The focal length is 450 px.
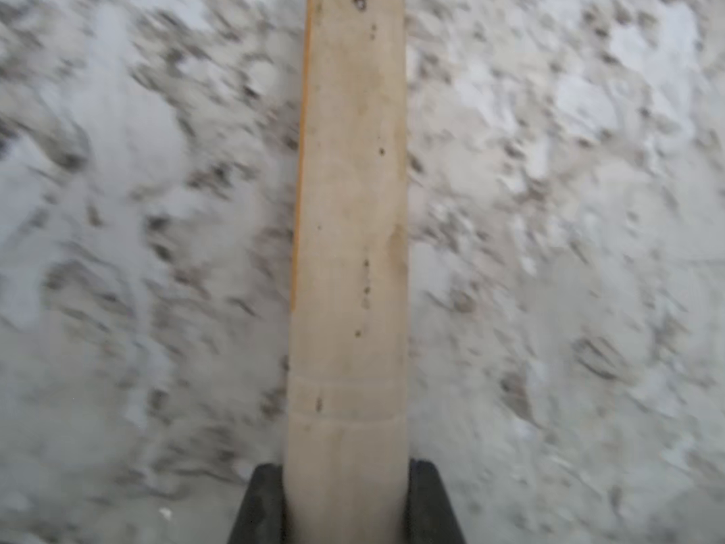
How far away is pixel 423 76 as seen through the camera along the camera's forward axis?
10.9cm

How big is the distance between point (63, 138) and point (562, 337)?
0.408 ft

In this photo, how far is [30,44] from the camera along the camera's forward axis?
97 mm

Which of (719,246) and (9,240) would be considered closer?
(9,240)

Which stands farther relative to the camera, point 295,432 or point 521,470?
point 521,470

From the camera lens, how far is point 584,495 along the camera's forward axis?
0.113 m

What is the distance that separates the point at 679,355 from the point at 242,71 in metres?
0.121

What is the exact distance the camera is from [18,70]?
9.7 cm

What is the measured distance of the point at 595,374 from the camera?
0.371ft

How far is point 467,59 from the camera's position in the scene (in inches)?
4.33

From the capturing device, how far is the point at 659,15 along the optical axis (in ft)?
0.381

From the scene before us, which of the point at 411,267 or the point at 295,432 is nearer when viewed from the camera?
the point at 295,432

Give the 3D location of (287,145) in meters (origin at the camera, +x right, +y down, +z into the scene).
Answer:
(-0.018, -0.028, 0.105)

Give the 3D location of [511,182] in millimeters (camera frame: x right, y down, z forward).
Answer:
(35, -20, 111)

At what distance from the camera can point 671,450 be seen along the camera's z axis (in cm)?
11.5

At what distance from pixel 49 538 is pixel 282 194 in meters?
0.086

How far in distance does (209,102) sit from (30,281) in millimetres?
56

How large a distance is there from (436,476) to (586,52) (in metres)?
0.099

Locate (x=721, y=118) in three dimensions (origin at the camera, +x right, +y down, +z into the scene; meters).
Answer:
(0.089, -0.036, 0.118)

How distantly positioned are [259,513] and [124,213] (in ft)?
0.217

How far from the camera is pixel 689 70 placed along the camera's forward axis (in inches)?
4.60
